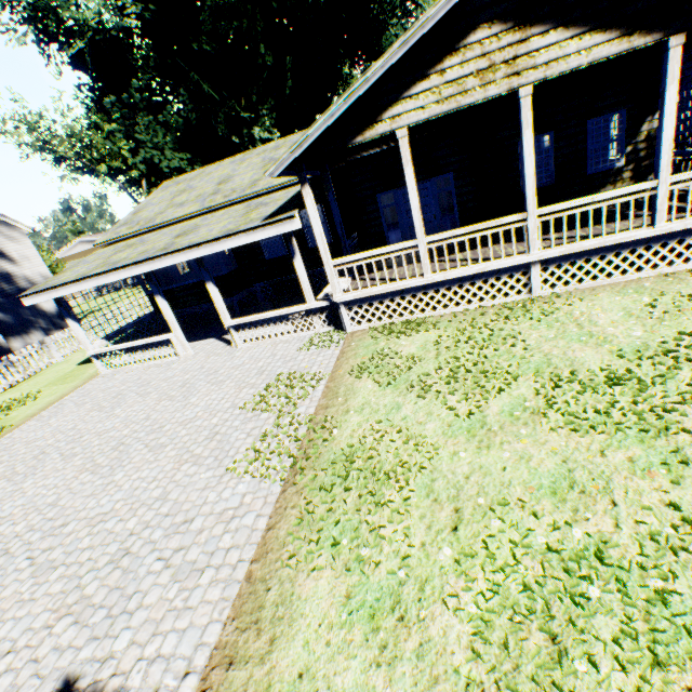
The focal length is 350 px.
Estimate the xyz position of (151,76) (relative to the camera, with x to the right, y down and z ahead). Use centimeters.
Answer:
(-1734, -2410, 3091)

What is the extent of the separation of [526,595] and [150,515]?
5.21 m

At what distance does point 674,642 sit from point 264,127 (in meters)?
42.2

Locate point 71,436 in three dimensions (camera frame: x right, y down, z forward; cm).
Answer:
(-701, 231, 884)

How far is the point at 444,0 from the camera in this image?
6129 mm

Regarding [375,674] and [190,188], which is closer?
[375,674]

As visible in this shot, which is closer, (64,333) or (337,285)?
(337,285)

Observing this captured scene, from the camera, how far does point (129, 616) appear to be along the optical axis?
397cm

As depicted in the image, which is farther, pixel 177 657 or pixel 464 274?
pixel 464 274

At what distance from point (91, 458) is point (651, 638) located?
9.24 metres

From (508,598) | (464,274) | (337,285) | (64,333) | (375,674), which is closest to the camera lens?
(375,674)

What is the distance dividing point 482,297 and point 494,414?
5.18 metres

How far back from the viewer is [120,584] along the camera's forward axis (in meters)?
4.40

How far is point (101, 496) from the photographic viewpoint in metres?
6.18

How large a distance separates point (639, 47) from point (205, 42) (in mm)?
36854

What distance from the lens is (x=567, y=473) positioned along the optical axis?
409 cm

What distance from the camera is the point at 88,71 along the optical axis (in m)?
32.4

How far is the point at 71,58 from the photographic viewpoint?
31750 mm

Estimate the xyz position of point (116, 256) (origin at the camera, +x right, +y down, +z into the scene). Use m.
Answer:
(-7.88, -3.06, 11.86)

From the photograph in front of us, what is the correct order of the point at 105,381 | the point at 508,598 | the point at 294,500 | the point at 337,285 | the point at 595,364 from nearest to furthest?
the point at 508,598 < the point at 294,500 < the point at 595,364 < the point at 337,285 < the point at 105,381

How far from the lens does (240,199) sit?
12648mm

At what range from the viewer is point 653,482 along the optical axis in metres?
3.71

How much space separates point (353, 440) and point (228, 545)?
2.27 metres
